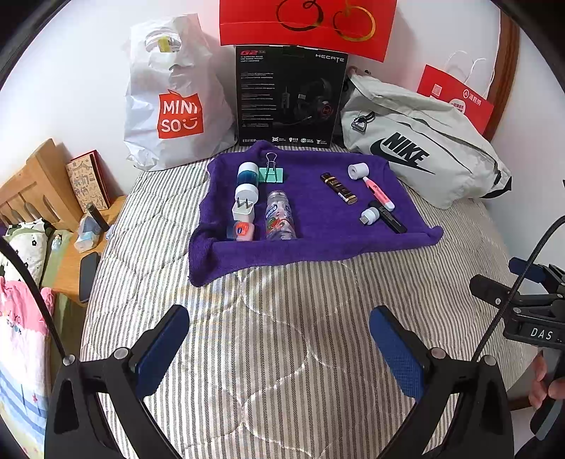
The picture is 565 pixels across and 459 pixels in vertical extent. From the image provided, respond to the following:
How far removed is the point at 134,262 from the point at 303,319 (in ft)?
0.849

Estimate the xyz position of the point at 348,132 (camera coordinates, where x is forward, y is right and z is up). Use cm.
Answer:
(42.0, 15.2, 25.2)

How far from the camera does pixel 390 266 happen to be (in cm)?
28.9

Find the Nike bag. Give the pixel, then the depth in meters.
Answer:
(424,156), 0.327 meters

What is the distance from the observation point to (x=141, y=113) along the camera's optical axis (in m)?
0.285

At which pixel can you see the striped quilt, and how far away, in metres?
(282,352), 0.220 metres

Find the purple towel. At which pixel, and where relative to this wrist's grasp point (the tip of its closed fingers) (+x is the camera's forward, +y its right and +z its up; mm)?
(318, 243), offset (133, 48, 37)

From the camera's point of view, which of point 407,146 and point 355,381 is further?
point 407,146

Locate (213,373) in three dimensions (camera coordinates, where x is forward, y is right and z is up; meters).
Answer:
(0.201, -0.073, -0.142)

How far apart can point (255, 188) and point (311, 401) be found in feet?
0.963

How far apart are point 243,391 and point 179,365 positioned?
0.259ft

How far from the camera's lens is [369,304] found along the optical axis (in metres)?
0.256

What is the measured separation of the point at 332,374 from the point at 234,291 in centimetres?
15.5

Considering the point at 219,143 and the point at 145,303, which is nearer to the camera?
the point at 145,303

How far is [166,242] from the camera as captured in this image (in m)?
0.299

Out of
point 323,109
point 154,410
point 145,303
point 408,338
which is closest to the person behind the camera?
point 408,338

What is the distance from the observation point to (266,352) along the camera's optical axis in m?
0.220

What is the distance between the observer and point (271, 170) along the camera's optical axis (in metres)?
0.359

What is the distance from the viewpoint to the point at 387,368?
0.206 meters

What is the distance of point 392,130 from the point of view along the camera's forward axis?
350 millimetres
